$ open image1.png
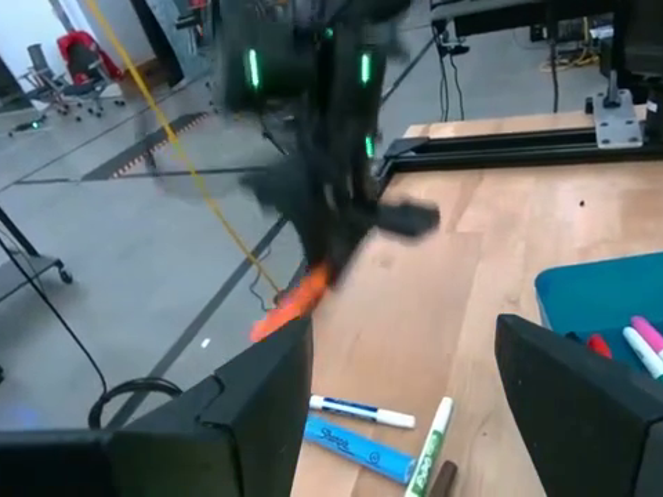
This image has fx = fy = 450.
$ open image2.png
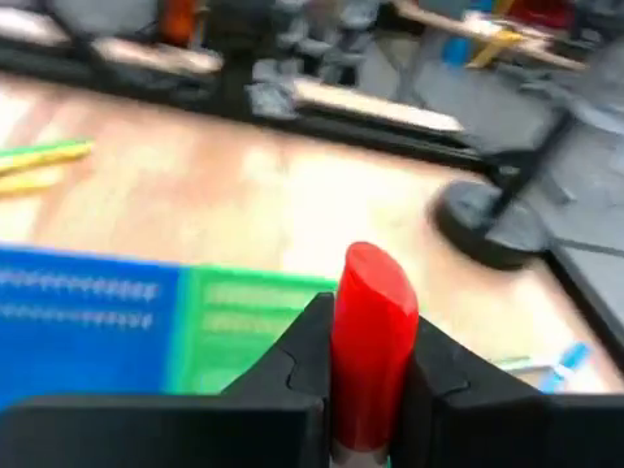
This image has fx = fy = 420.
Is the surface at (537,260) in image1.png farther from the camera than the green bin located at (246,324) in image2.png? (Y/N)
Y.

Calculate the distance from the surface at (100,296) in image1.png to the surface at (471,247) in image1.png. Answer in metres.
2.26 m.

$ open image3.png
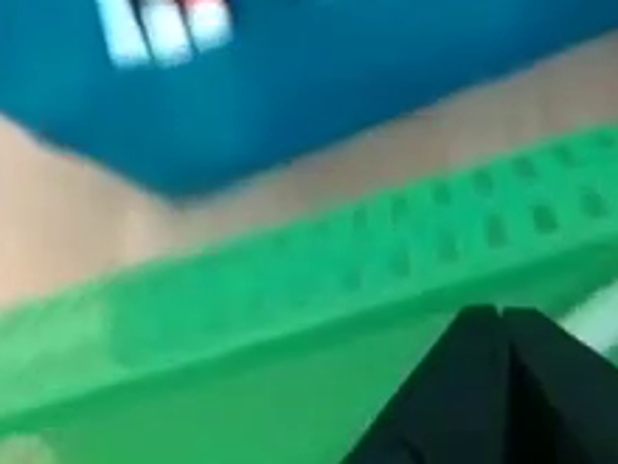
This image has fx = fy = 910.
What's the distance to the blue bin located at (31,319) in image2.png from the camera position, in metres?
0.25 m.

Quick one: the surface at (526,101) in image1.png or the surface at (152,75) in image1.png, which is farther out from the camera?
The surface at (152,75) in image1.png.

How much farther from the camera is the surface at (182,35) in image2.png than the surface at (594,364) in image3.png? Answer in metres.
2.07 m.

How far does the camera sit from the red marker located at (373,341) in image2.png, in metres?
0.07 m.

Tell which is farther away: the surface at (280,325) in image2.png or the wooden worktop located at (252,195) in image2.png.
The wooden worktop located at (252,195) in image2.png.

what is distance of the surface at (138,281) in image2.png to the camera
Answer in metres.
0.25 m.

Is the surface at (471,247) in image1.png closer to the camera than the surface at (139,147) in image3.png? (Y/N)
N.

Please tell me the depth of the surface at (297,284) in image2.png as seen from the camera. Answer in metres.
0.27 m.

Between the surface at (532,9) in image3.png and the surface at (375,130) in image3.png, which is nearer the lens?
The surface at (532,9) in image3.png.

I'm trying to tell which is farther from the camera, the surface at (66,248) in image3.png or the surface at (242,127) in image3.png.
The surface at (66,248) in image3.png.

